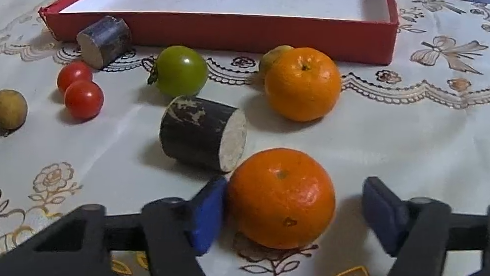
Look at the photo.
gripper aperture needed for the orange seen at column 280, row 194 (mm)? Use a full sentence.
The orange seen at column 280, row 194 measures 42mm across.

